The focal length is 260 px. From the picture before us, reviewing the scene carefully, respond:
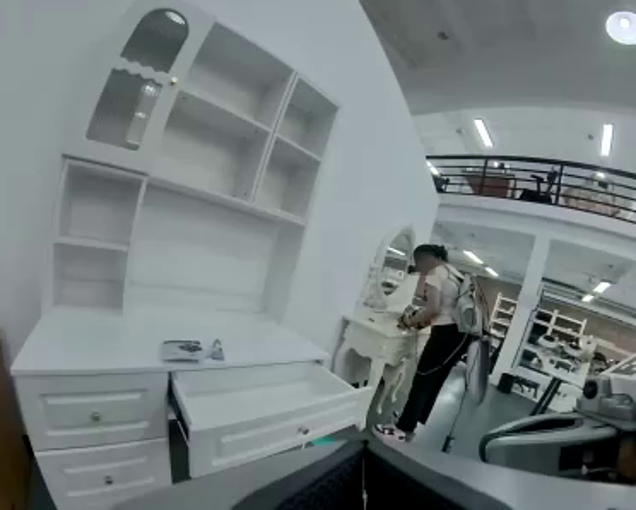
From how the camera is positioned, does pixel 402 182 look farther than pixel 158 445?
Yes

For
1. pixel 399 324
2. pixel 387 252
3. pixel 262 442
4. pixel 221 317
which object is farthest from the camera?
pixel 387 252

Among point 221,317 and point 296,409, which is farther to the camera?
point 221,317

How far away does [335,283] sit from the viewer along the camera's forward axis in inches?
72.67

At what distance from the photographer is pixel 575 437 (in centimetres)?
9.6

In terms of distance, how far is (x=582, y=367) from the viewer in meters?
1.510

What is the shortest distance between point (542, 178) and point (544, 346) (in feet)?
9.349

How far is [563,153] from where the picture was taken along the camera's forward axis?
349.7 cm

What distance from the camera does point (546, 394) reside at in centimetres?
170.9

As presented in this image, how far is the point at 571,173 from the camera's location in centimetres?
311.2

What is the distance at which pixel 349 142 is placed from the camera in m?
1.708

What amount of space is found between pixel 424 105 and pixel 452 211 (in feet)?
6.906

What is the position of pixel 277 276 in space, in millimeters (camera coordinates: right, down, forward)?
(-214, 111, 1387)

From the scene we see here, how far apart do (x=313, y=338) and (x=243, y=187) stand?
1119 mm

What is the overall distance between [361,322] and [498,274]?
3.958m

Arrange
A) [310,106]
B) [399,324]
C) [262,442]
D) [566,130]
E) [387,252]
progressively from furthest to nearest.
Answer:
[566,130], [387,252], [399,324], [310,106], [262,442]

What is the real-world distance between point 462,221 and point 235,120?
419.8cm

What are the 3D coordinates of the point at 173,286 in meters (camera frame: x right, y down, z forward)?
(-0.678, 0.125, 1.161)

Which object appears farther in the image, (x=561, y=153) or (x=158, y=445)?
(x=561, y=153)

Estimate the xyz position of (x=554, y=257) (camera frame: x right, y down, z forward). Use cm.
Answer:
(429.2, -17.4, 364.1)

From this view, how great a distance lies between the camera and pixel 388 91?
1.855m

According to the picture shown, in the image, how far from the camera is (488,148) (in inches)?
174.69

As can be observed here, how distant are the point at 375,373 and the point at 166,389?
140.4 centimetres
